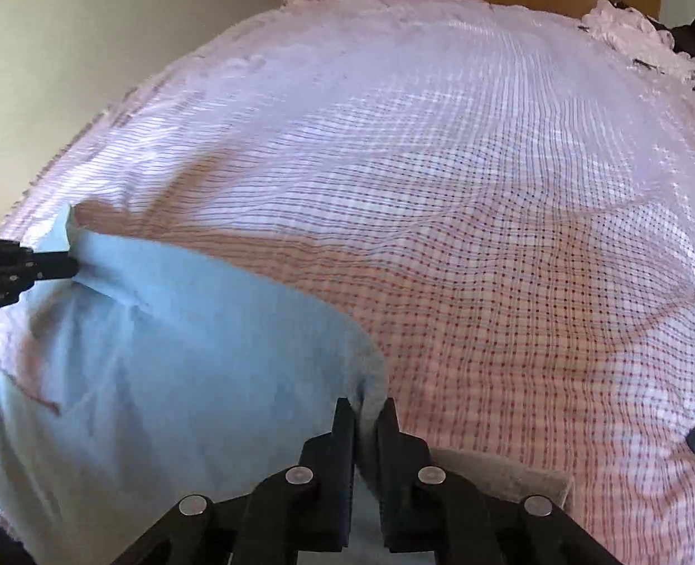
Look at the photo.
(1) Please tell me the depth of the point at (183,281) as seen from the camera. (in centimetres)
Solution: I'd estimate 19.8cm.
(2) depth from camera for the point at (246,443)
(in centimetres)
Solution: Approximately 16.1cm.
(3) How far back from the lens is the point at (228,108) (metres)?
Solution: Looks like 0.424m.
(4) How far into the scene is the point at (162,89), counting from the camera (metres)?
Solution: About 0.634m from the camera.
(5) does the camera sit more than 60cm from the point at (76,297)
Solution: No
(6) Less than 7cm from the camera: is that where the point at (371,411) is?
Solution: No
